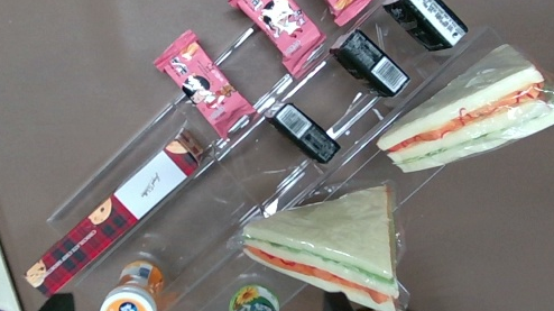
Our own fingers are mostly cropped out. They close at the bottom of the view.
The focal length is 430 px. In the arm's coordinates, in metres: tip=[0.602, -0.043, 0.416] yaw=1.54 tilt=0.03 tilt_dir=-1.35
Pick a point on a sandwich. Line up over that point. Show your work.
Sandwich: at (500, 102)
Spot straight below the gripper: (233, 146)
Offset right in the picture ≈ 0.215 m
Offset up in the picture ≈ 0.060 m
Picture right, in the arm's axes = (cos(yaw), sin(yaw)) = (cos(1.54), sin(1.54)) = (0.031, 1.000)
Picture up, in the arm's axes = (-sin(yaw), cos(yaw)) = (-1.000, 0.031)
Move = offset right * picture right + offset up * picture up = 0.215 * (0.031, 1.000) + 0.060 * (-1.000, 0.031) = (-0.053, 0.217) m
Goal = tip + move = (0.602, -0.043) + (-0.053, 0.217) = (0.549, 0.174) m
Length of the move = sqrt((-0.053)^2 + 0.217^2) = 0.223 m
Lined up before moving (within 0.02 m)? 0.223 >= 0.02, so no
